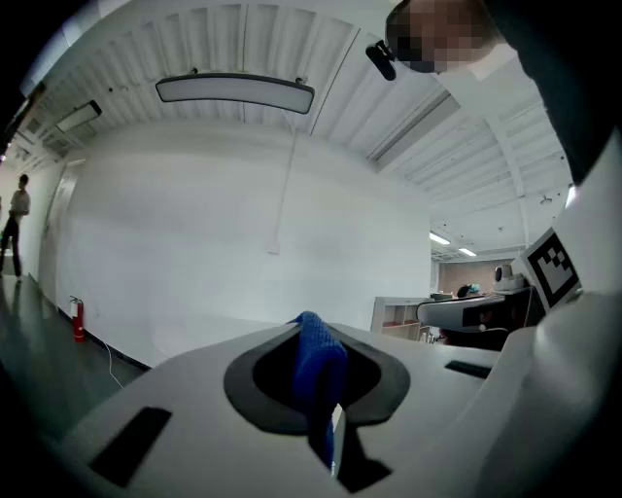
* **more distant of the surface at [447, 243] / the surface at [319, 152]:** The surface at [447, 243]
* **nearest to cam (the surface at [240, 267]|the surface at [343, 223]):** The surface at [240, 267]
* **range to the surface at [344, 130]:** 118 centimetres
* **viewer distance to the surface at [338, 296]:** 120 centimetres
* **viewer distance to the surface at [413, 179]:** 153 centimetres
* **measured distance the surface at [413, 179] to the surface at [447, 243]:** 221 centimetres
